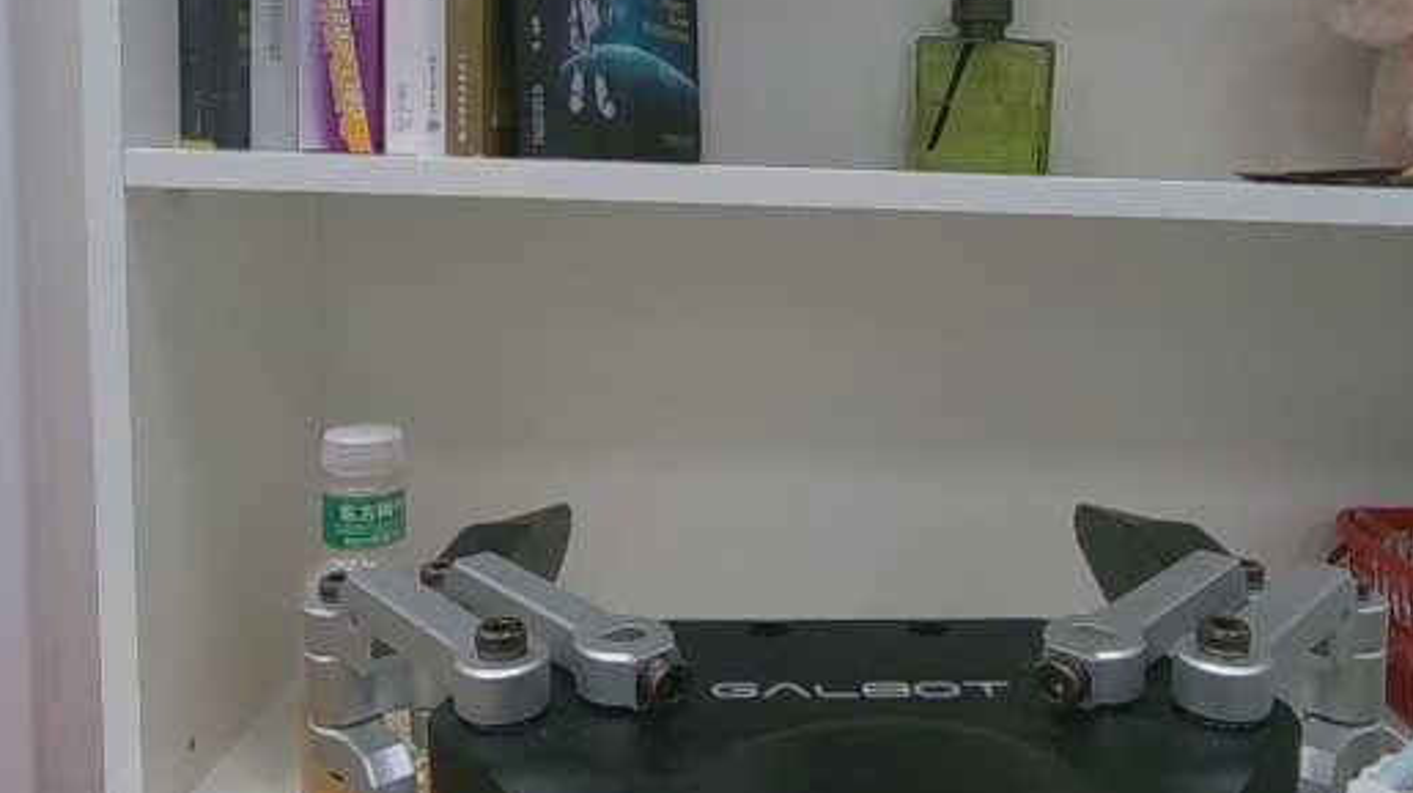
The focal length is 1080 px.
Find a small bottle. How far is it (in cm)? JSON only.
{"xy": [980, 83], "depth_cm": 70.6}
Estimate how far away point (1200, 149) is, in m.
0.754
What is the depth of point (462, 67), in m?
0.539
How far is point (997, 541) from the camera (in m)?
0.777
